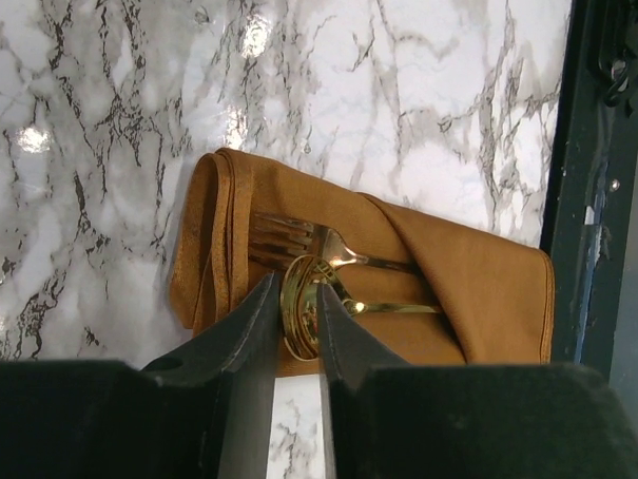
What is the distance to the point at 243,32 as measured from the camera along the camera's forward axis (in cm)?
17.8

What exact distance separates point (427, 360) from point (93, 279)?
6.56 inches

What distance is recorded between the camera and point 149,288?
0.520 ft

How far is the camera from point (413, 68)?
23.6cm

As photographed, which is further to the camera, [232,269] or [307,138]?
[307,138]

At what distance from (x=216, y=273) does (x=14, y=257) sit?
0.07m

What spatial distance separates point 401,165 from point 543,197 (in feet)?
0.50

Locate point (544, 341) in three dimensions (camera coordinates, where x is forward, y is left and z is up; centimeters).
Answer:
(28.3, -15.5, -7.0)

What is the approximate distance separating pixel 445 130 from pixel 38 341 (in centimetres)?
23.0

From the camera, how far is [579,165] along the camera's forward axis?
0.35m

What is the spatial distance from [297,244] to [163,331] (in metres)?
0.07

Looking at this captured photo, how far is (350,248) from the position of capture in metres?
0.20

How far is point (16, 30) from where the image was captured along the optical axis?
0.13 m

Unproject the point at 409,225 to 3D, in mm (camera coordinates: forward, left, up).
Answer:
(215, -47, 7)

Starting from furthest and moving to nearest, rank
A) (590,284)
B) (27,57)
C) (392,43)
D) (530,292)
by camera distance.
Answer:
(590,284) > (530,292) > (392,43) > (27,57)

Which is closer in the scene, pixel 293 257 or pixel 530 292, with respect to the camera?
pixel 293 257

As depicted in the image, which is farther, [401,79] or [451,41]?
[451,41]

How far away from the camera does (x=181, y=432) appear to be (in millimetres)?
52

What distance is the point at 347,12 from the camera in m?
0.21

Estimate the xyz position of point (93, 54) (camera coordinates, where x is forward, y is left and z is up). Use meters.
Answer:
(0.147, 0.081, 0.067)

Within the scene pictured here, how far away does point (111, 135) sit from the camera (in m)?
0.15

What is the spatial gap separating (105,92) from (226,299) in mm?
88

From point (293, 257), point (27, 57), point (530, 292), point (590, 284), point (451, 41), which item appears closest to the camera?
point (27, 57)
